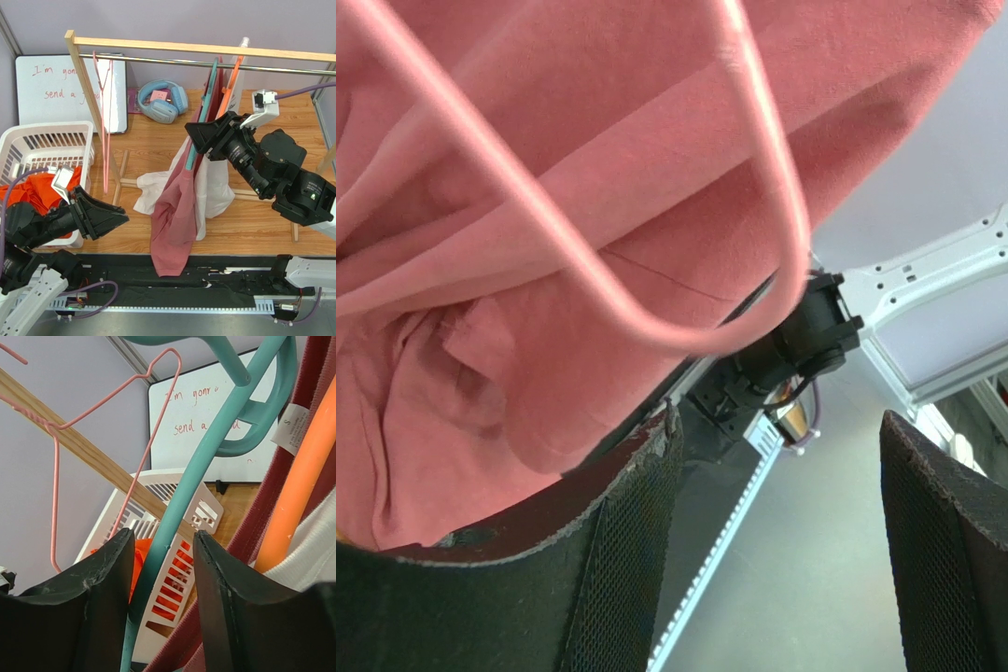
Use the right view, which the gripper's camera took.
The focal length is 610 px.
1. As seen in the photo, which lies farther from the camera: the surface at <764, 638> or the surface at <552, 48>? Tell me briefly.
It would be the surface at <764, 638>.
2. As seen in the photo, which lies farther from the camera: the pink t-shirt located at <499, 280> or the surface at <961, 554>? Tell me briefly.
It would be the pink t-shirt located at <499, 280>.
3. As seen in the photo, which lies farther from the camera: the surface at <460, 470> or the surface at <1001, 439>? Tell me briefly.
It would be the surface at <1001, 439>.
